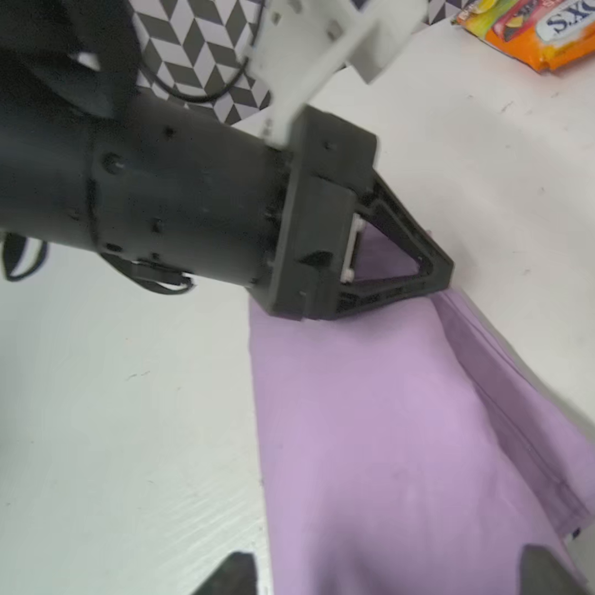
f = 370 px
How far apart sideways are the gripper tips and the pants at (380, 433), and in what direction? Measure in millimeters. Leave out the unit. Count right as positive.
=> 8
How much more forward travel do the fingers need to be level with the pants at (380, 433)? Measure in millimeters. Leave out the unit.
=> 59
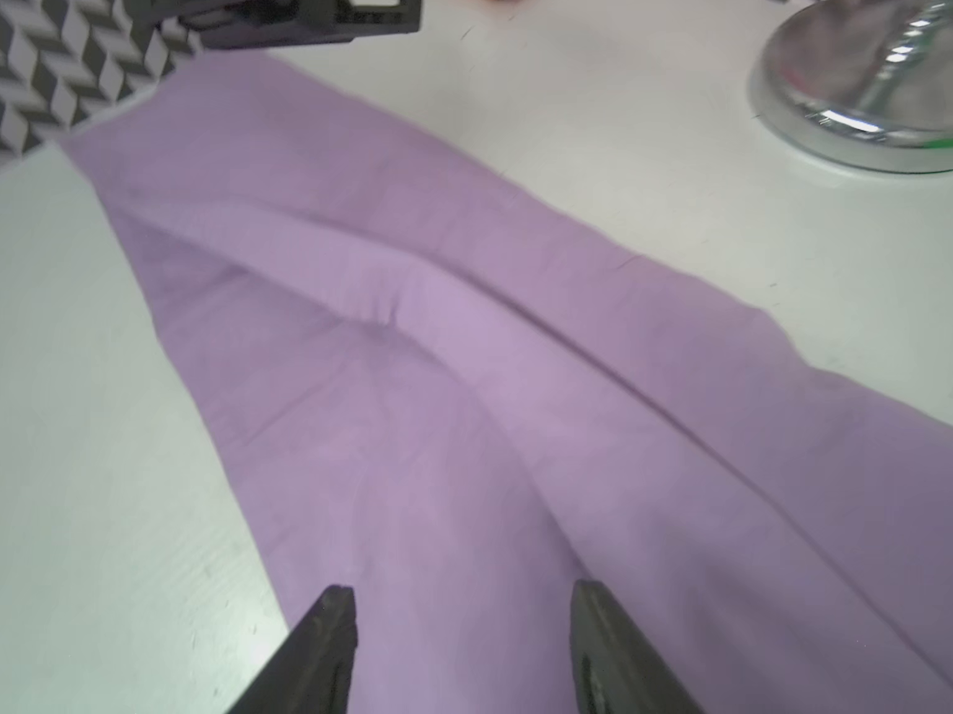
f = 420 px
How far apart sideways are the gripper tips and the pants at (457, 389), and in what direction? Measure in millimeters. Leave out the unit. Positive means right.
=> 12
How much more forward travel do the fingers need to be level with the pants at (457, 389)? Measure in millimeters. Leave out the unit.
=> 117
